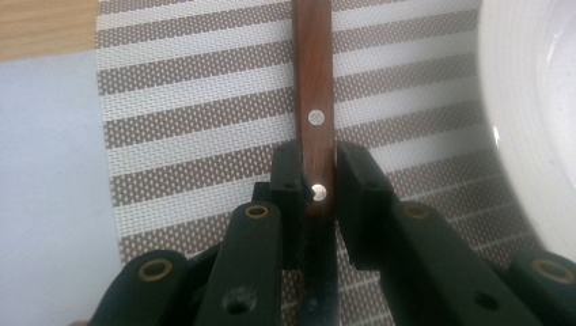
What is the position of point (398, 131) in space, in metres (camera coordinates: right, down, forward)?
(0.047, -0.014, 0.125)

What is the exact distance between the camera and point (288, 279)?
0.305ft

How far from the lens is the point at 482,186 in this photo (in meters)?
0.122

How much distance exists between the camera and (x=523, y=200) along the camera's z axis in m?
0.085

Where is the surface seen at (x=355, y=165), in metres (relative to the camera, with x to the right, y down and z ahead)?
(0.020, 0.001, 0.086)

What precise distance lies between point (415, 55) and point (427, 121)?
3.3cm

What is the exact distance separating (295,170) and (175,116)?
0.061 meters

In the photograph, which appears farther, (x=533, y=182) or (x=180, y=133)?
(x=180, y=133)

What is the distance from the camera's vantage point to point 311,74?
0.103m

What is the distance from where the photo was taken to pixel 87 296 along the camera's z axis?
0.329 ft

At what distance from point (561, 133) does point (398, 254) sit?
0.113m

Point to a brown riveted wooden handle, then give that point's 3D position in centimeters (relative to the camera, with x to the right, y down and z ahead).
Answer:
[313, 87], at (0.9, -2.6, 10.2)

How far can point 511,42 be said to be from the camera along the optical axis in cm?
10.3

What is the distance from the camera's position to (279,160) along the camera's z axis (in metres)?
0.091

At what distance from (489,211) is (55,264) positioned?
6.52 inches

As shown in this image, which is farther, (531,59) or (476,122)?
(476,122)

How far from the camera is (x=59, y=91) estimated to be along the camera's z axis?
11.7cm
